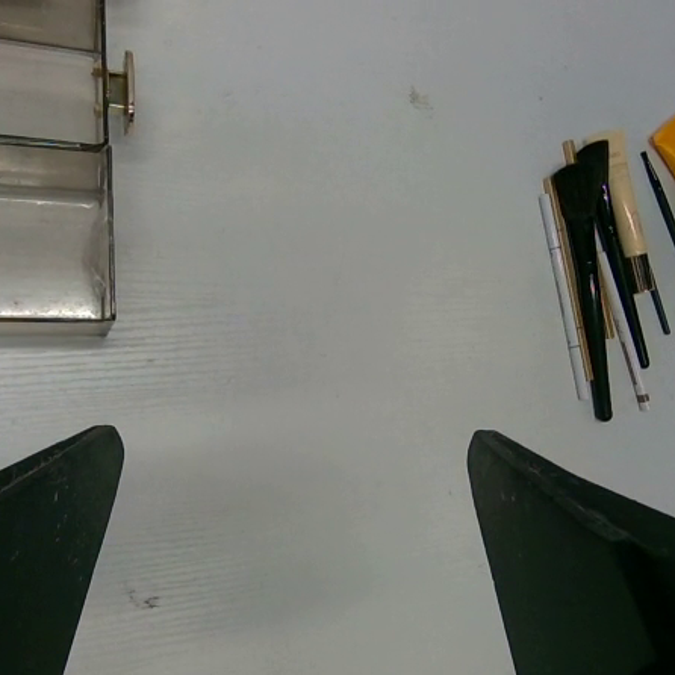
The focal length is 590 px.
Q: How far off are the gripper fingertips from the beige tube near (619, 177)?
A: 406 mm.
